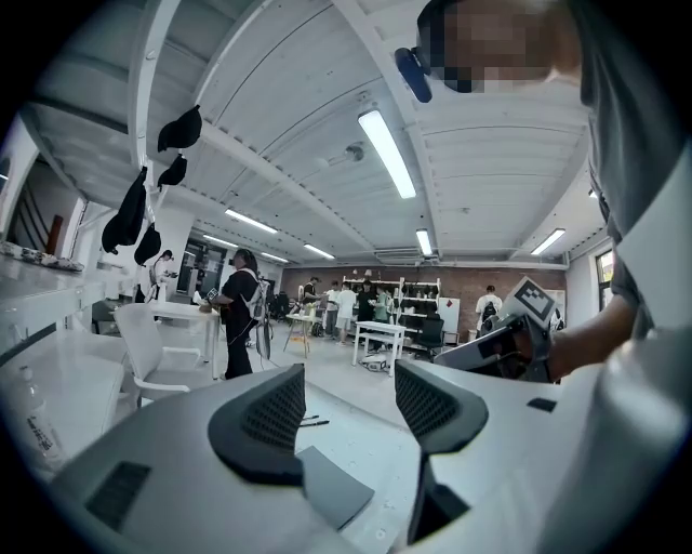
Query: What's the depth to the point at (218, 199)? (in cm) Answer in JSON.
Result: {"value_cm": 291.9}
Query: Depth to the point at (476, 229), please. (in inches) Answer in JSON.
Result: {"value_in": 113.1}
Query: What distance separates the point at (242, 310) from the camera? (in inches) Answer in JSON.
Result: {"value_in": 56.4}
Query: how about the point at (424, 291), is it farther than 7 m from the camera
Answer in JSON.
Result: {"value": false}
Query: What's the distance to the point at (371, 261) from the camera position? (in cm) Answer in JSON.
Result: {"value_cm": 520.8}
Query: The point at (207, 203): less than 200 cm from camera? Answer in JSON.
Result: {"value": false}
